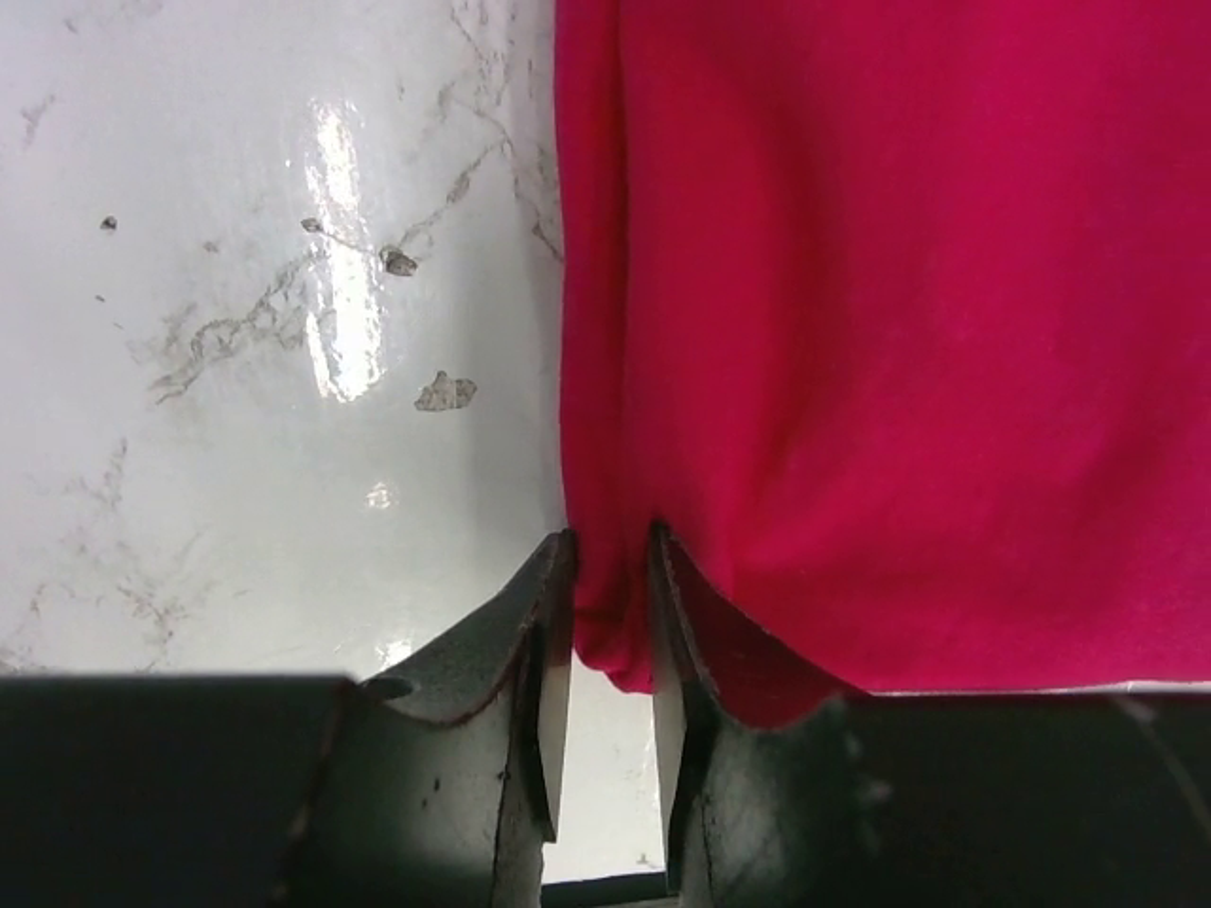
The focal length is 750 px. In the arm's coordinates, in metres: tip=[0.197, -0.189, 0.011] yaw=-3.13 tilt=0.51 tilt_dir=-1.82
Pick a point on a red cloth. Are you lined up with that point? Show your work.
Red cloth: pixel (890, 284)
Spot straight below the gripper: (606, 543)
Error right in the image ≈ 0.052 m
Error up in the image ≈ 0.051 m
Image right, in the arm's axes = (cos(yaw), sin(yaw)) = (cos(-3.13), sin(-3.13)) = (-1.000, -0.012)
Image up, in the arm's axes = (-sin(yaw), cos(yaw)) = (0.012, -1.000)
Move = error right · image right + error up · image up = 0.052 · (-1.000, -0.012) + 0.051 · (0.012, -1.000) = (-0.051, -0.052) m
New position = tip + move = (0.197, -0.189) + (-0.051, -0.052) = (0.146, -0.241) m
Distance to move = √((-0.051)² + (-0.052)²) = 0.073 m
Lined up (within 0.02 m)? 0.073 ≥ 0.02, so no
